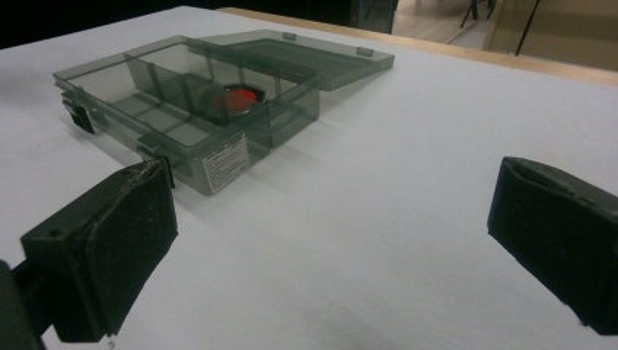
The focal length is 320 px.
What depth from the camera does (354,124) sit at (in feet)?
0.888

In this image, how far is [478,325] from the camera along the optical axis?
0.133m

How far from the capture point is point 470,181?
20.4cm

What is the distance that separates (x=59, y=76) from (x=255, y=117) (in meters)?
0.201

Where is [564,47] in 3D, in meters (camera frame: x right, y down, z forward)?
(0.962, -0.478, 1.180)

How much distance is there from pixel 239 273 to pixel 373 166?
0.383 ft

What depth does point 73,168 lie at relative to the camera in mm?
237

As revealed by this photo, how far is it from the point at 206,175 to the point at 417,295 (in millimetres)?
136

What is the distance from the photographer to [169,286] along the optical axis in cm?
15.9

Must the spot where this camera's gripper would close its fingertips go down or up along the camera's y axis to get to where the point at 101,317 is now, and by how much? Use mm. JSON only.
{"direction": "down", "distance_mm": 20}

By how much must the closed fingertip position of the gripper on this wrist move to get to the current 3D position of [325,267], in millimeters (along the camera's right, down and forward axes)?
(0, 41, 51)

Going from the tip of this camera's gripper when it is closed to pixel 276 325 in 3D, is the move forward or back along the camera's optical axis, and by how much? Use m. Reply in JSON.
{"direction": "forward", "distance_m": 0.029}

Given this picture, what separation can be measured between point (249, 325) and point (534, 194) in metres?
0.123

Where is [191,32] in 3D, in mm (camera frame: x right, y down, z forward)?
(-189, -230, 511)

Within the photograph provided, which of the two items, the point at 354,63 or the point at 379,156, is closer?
the point at 379,156

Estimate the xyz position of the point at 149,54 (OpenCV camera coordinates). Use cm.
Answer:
(-16.5, -12.5, 32.7)

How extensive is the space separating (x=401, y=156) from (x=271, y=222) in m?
0.108

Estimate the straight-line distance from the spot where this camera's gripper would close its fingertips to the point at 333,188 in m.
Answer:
0.098

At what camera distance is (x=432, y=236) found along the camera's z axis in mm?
174

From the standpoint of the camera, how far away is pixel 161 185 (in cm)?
7.7

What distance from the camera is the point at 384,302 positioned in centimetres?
14.7

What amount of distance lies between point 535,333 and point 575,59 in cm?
146.8

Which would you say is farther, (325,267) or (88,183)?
(88,183)

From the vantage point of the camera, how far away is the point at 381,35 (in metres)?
0.493

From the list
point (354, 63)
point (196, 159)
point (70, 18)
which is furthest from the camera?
point (70, 18)

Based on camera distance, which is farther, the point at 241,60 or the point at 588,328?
the point at 241,60

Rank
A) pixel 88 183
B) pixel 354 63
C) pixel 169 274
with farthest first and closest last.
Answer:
pixel 354 63
pixel 88 183
pixel 169 274
